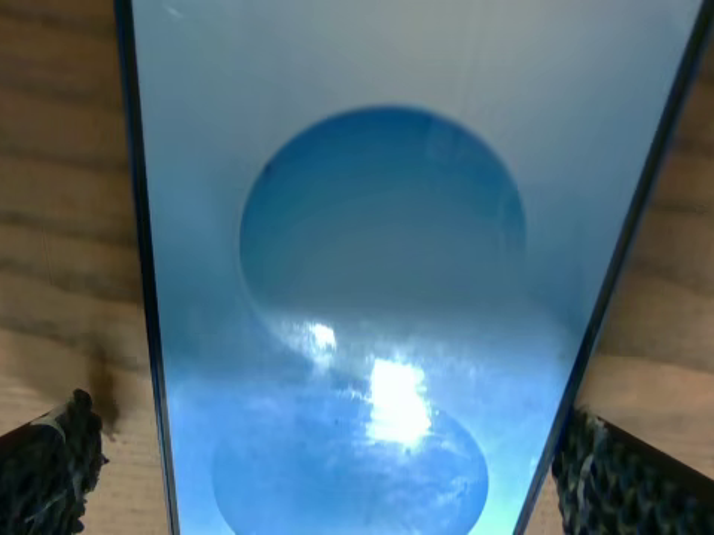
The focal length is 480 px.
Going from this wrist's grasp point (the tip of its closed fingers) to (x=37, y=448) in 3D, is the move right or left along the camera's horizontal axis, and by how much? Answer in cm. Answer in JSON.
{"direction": "left", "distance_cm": 4.7}

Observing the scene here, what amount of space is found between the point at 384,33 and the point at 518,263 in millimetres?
40

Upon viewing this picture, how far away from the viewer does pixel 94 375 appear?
0.093m

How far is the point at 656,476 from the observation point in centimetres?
7.4

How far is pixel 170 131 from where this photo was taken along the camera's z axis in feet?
0.223

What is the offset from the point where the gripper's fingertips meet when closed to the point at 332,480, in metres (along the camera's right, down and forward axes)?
(0.001, 0.009, 0.001)

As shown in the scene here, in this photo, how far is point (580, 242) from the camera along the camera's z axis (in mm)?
79

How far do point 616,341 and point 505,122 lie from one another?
5.2cm

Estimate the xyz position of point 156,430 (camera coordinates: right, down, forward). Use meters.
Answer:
(-0.042, 0.034, 0.099)

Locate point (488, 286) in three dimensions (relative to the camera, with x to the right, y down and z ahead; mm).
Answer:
(21, 3, 80)

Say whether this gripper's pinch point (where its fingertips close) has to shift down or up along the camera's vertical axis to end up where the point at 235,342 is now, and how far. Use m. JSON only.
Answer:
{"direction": "up", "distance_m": 0.021}

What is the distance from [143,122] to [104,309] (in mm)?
38

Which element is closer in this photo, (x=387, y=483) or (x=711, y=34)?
(x=711, y=34)

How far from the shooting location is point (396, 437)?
92 mm

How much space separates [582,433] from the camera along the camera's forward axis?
94mm

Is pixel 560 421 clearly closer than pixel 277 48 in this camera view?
No

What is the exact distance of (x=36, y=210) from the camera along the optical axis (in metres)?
0.078

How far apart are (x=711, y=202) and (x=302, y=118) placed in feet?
0.228

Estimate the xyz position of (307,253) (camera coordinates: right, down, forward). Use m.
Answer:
(-0.008, -0.002, 0.076)

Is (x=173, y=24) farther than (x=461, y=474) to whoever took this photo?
No

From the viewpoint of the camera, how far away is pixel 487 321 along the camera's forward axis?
83mm

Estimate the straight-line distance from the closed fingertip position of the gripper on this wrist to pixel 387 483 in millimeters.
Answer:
16

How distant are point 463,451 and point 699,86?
0.239ft

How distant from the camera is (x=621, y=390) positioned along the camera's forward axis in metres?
0.100

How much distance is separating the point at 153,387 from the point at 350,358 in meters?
0.040
